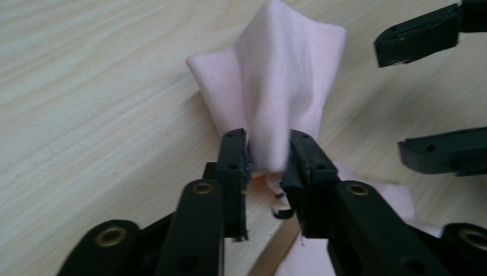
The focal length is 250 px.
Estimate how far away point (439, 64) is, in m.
0.238
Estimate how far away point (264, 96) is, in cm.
8.7
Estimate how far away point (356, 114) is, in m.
0.186
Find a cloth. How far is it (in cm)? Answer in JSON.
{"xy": [264, 79], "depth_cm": 8.7}
